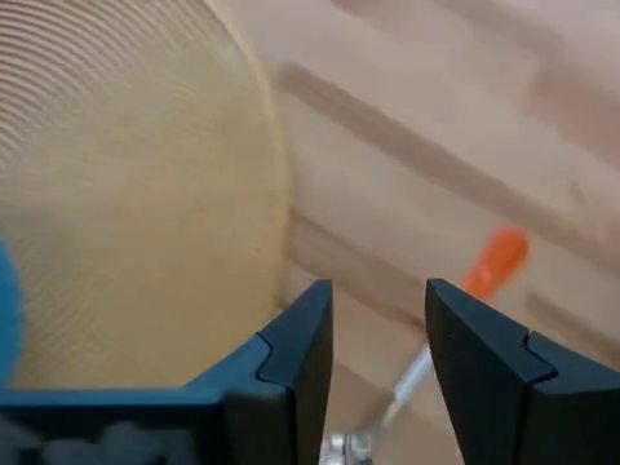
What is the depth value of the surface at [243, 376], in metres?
about 0.061m
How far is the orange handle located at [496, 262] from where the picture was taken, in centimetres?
about 21.8cm
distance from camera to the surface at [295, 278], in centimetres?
about 22.6cm
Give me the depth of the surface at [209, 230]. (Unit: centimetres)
about 23.2cm
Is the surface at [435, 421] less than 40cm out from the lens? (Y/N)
Y
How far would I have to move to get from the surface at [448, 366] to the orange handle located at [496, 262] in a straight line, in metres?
about 0.148m
